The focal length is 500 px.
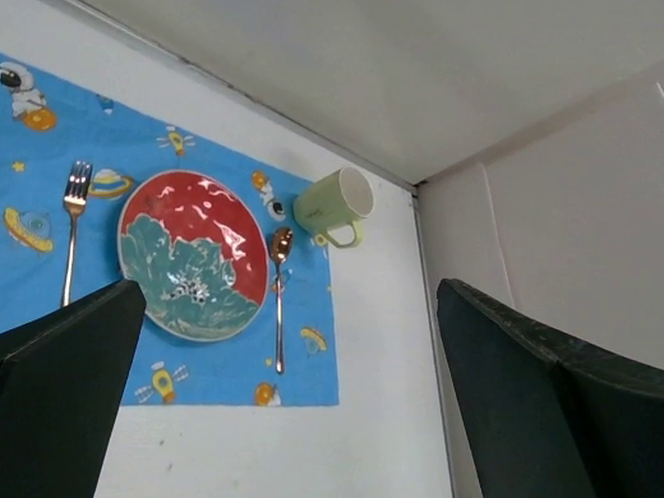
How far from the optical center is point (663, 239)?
0.81 m

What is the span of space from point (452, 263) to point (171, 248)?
64.9cm

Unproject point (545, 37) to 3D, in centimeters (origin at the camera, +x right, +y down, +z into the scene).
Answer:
(32.5, -32.2, 76.3)

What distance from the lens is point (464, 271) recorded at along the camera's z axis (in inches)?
40.94

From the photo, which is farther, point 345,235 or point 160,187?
point 345,235

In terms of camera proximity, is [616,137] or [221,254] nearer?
[221,254]

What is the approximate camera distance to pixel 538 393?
88 mm

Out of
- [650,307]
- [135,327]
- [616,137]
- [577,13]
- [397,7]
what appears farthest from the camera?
[616,137]

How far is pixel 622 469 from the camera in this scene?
2.60 inches

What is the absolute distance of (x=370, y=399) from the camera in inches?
31.52

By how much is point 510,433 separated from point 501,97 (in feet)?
2.90

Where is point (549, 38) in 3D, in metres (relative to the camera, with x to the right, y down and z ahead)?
(0.333, -0.321, 0.767)

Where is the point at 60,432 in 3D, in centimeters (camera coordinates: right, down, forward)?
(-5.6, 3.8, 10.0)

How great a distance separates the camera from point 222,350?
2.009ft

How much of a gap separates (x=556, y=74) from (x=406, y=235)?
39.5cm

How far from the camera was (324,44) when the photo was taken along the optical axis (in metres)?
0.73

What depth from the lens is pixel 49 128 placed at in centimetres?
52.1

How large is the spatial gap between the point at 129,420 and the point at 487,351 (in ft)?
1.59

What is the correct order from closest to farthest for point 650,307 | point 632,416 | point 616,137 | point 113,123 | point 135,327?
point 632,416 < point 135,327 < point 113,123 < point 650,307 < point 616,137

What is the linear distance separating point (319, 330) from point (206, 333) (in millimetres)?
219

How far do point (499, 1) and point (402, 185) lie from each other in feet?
1.51

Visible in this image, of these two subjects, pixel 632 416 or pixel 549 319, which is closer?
pixel 632 416

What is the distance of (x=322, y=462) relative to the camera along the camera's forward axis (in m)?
0.69
